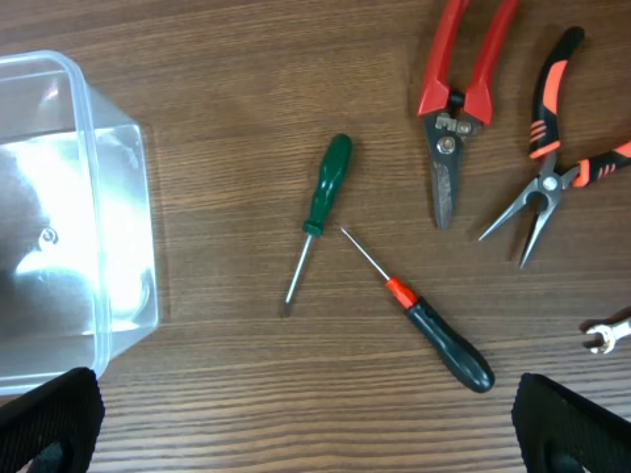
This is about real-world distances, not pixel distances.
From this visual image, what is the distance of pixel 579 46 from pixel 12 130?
1.422 ft

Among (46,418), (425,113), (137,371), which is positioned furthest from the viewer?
(137,371)

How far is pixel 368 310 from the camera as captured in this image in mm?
311

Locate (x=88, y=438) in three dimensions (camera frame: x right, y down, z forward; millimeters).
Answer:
(-49, 43, 90)

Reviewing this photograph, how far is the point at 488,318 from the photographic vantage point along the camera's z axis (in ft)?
1.003

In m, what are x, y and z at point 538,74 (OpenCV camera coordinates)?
(0.159, -0.116, 0.306)

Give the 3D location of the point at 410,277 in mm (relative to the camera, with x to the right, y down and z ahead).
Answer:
(69, 30, 310)

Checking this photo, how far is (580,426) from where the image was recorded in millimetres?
73

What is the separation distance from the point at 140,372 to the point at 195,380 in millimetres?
44

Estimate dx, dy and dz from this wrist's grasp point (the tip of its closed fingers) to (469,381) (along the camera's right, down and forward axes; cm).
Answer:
(10.7, 6.4, 19.6)

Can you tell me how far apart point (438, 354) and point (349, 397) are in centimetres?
7.2

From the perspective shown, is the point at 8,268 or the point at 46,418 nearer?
the point at 46,418

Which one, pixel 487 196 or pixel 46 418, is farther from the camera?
pixel 487 196

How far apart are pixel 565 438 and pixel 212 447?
11.63 inches

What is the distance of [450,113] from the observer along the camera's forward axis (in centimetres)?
30.2

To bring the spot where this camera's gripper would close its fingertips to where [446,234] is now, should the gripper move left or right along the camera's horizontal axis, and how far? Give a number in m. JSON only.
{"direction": "right", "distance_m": 0.096}

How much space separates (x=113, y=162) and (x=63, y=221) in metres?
0.061

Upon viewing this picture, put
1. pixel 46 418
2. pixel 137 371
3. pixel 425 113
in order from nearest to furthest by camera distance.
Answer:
1. pixel 46 418
2. pixel 425 113
3. pixel 137 371

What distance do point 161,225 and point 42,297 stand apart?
112 millimetres

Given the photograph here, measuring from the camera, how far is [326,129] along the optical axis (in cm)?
31.6

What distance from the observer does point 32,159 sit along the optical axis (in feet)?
1.082

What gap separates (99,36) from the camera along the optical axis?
1.077 ft

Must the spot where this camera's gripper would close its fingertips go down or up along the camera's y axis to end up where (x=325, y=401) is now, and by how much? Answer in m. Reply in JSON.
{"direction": "down", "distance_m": 0.086}

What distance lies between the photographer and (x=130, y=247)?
1.062 ft

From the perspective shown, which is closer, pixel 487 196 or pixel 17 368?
pixel 487 196

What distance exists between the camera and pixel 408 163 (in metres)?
0.311

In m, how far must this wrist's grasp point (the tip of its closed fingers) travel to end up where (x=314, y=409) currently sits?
0.237
